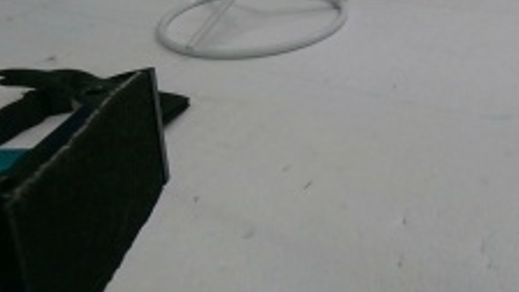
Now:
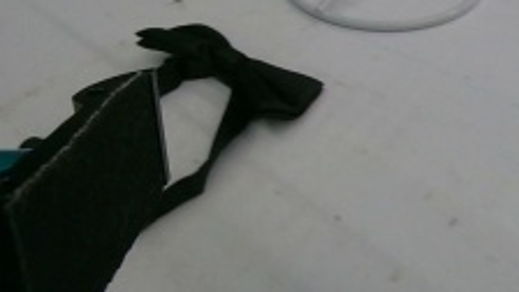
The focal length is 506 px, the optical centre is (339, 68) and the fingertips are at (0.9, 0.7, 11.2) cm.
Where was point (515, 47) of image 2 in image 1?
[372, 55]
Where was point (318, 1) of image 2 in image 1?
[188, 40]
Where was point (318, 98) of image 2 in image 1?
[185, 111]
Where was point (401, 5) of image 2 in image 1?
[269, 37]
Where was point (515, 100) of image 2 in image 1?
[370, 91]
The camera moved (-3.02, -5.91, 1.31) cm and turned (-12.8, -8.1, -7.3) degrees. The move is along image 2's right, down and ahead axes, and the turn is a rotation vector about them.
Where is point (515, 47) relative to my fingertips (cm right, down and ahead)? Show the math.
In image 1: (372, 55)
Lens distortion: small
With the camera's turn undone = (372, 55) rotated by (12.8, 8.1, 7.3) degrees = (456, -53)
Parallax in y = -53 - 47 = -100 px
Pixels from centre = -53 - 68 = -121 px
Depth = (focal length × move down - pixels from centre × move ahead) / parallax = (506 × (-5.91) - (-121) × 1.31) / (-100) = (-2990.46 - (-158.51)) / (-100) = -2831.95 / (-100) = 28.3 cm
Right of the camera = (x - centre x) × depth / focal length = (515 - 339) × 28.3 / 506 = 9.8 cm
Down from the camera = (y - centre y) × depth / focal length = (47 - 68) × 28.3 / 506 = -1.2 cm
From the fingertips = (right, down, depth) - fingertips = (9.8, -1.2, 28.3) - (0.9, 0.7, 11.2) = (8.9, -1.9, 17.1) cm
Between the fingers? no
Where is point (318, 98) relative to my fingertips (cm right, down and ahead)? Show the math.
In image 1: (185, 111)
Lens distortion: small
With the camera's turn undone = (185, 111) rotated by (12.8, 8.1, 7.3) degrees = (262, -17)
Parallax in y = -17 - 98 = -115 px
Pixels from centre = -17 - 68 = -85 px
Depth = (focal length × move down - pixels from centre × move ahead) / parallax = (506 × (-5.91) - (-85) × 1.31) / (-115) = (-2990.46 - (-111.35)) / (-115) = -2879.11 / (-115) = 25.0 cm
Right of the camera = (x - centre x) × depth / focal length = (318 - 339) × 25.0 / 506 = -1.0 cm
Down from the camera = (y - centre y) × depth / focal length = (98 - 68) × 25.0 / 506 = 1.5 cm
From the fingertips = (right, down, depth) - fingertips = (-1.0, 1.5, 25.0) - (0.9, 0.7, 11.2) = (-1.9, 0.8, 13.8) cm
Between the fingers? no
